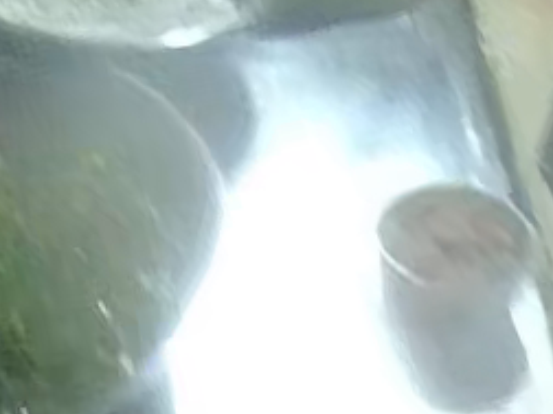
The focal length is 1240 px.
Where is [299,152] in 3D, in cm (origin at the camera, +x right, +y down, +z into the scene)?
(2.0, -4.8, 108.7)

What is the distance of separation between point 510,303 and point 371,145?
0.279 m

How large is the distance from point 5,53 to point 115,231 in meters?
0.179

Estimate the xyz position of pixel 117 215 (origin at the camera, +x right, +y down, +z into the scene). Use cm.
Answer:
(-10.7, 0.6, 83.5)

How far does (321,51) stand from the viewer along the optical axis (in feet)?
3.567

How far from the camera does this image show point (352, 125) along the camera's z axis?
109.0 cm

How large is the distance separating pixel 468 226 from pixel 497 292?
0.050 metres

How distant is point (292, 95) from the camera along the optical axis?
107.2 centimetres

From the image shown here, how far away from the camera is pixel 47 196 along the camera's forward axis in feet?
2.728

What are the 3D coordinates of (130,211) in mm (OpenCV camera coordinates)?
(-98, 3, 835)

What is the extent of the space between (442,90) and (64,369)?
0.544m

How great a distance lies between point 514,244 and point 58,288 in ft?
1.029

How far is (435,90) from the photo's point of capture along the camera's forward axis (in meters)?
1.142

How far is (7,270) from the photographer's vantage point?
80.6cm

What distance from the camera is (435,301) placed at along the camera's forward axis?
86.0 cm

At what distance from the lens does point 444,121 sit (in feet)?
3.719

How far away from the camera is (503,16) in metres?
1.483
